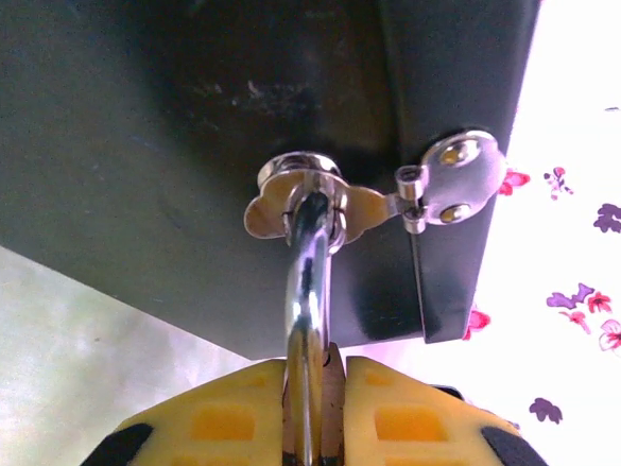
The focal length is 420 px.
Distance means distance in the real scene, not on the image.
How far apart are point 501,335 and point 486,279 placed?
94 mm

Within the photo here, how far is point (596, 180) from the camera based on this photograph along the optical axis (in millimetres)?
720

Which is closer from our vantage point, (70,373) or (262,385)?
(262,385)

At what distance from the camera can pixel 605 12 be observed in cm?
57.6

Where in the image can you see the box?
[128, 110]

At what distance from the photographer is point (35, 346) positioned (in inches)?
4.63

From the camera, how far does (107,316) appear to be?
14.4cm

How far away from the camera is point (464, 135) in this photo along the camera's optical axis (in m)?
0.063

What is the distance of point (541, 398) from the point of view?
61.0 centimetres

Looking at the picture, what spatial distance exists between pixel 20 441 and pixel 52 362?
0.82 inches

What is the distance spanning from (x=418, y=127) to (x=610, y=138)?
870 millimetres

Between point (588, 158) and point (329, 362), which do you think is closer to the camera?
point (329, 362)

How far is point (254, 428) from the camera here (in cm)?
6.2

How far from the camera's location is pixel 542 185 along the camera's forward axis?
0.742 metres

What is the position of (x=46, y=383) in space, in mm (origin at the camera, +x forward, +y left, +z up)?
(121, 77, -44)

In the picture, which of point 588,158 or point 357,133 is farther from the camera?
point 588,158

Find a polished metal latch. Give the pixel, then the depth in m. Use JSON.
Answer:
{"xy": [309, 193], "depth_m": 0.072}

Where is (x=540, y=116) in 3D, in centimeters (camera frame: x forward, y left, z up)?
(76.7, -42.8, 21.7)
